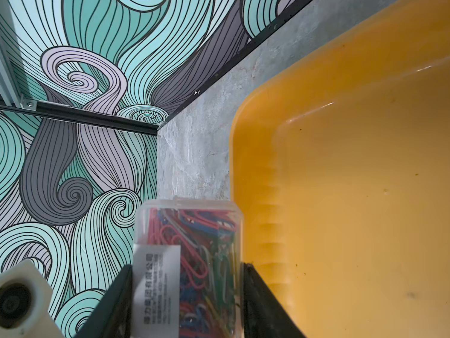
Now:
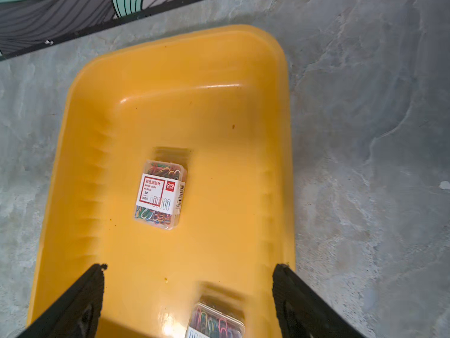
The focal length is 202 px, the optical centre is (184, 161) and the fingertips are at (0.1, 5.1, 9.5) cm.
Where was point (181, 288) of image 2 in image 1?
out of view
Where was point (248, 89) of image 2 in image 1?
out of view
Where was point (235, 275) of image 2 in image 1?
out of view
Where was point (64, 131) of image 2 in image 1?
[232, 168]
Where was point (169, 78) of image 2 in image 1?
[346, 80]
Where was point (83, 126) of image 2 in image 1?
[247, 164]
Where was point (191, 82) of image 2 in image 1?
[384, 74]
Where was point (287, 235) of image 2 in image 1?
out of view
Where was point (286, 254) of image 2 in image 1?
out of view
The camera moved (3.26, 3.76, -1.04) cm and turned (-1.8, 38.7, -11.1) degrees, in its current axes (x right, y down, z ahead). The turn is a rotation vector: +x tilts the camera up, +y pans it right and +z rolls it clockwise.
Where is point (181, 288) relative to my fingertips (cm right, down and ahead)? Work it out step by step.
Match in image 1: out of view, so can't triangulate
Depth ≈ 22.5 cm
Right of the camera ≈ -0.3 cm
Down from the camera ≈ 13.2 cm
From the fingertips = (right, down, depth) - fingertips = (-0.3, 13.2, 22.5) - (0.1, 5.1, 9.5) = (-0.4, 8.1, 13.0) cm
Would closing now pinch that exact spot? no
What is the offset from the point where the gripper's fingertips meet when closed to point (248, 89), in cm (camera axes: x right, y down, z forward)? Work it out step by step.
Match in image 1: out of view, so can't triangulate
Depth ≈ 23.9 cm
Right of the camera ≈ 7.6 cm
Down from the camera ≈ -8.0 cm
From the fingertips = (right, down, depth) - fingertips = (7.6, -8.0, 23.9) - (0.1, 5.1, 9.5) = (7.5, -13.1, 14.4) cm
Would closing now pinch that exact spot? no
